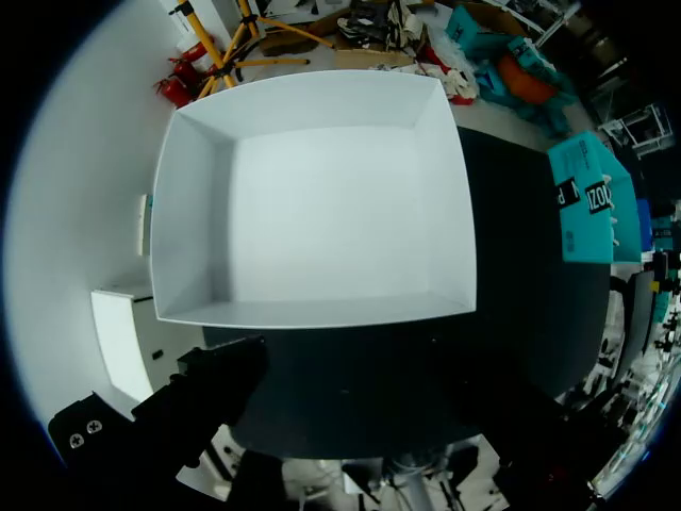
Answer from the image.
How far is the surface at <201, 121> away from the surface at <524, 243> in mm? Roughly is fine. 625
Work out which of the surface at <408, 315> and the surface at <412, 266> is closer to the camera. surface at <408, 315>
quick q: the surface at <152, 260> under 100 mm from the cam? Nope.
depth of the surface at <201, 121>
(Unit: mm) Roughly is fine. 253
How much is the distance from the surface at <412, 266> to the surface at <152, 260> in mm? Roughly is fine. 373
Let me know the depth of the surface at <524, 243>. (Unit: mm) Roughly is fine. 347
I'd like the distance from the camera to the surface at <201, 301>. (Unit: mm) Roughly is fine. 311
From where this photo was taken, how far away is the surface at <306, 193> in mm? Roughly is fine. 343
